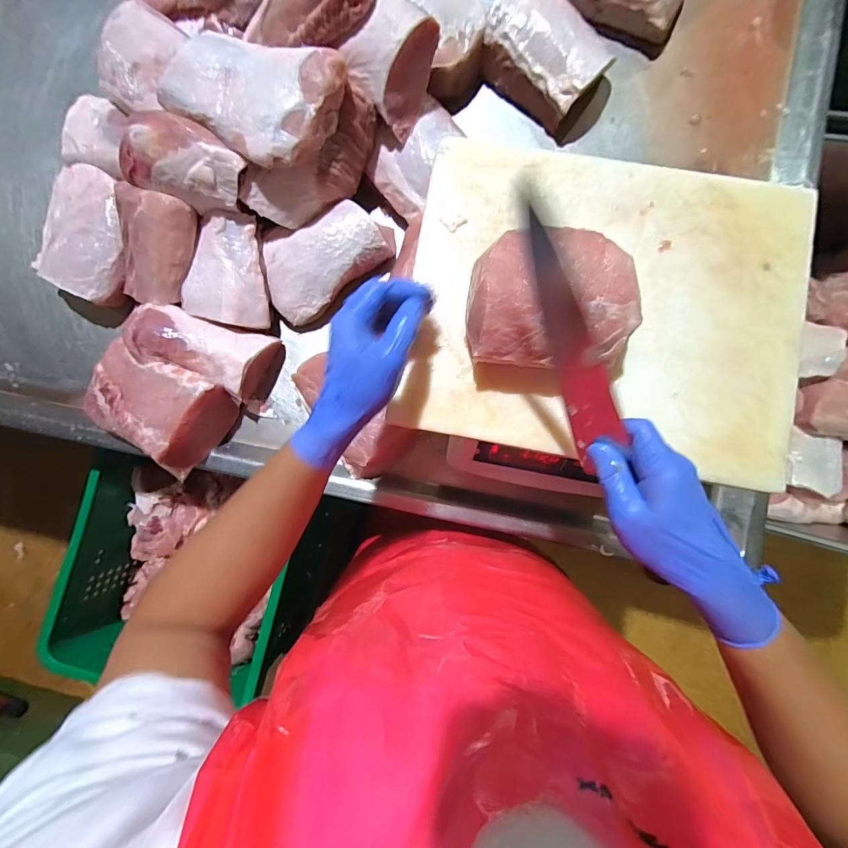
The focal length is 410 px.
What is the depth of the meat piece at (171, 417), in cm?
54.3
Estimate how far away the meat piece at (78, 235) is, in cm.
57.3
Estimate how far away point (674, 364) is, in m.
0.39
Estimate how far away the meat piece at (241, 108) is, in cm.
46.6
